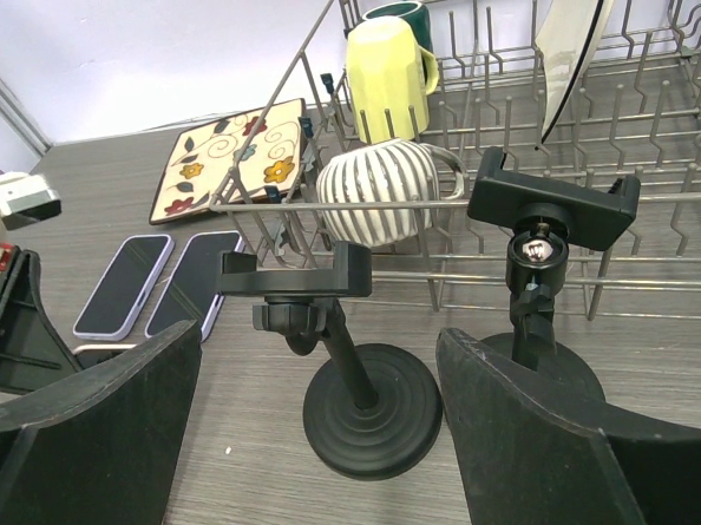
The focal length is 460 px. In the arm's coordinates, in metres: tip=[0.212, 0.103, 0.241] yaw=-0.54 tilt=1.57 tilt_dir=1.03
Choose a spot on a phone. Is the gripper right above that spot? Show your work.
Phone: at (112, 309)
Going straight down, the gripper lands at: (419, 513)
Offset right in the picture ≈ -0.316 m
Offset up in the picture ≈ 0.230 m
Picture right, in the arm's axes = (cos(yaw), sin(yaw)) = (cos(-0.54), sin(-0.54)) = (0.858, -0.514)
Picture up, in the arm's axes = (-sin(yaw), cos(yaw)) = (0.514, 0.858)
Move = offset right * picture right + offset up * picture up = -0.316 * (0.858, -0.514) + 0.230 * (0.514, 0.858) = (-0.153, 0.360) m
New position = tip + move = (0.212, 0.103) + (-0.153, 0.360) = (0.059, 0.463) m
Distance to move = sqrt((-0.153)^2 + 0.360^2) = 0.391 m
Lined up (within 0.02 m)? 0.391 >= 0.02, so no
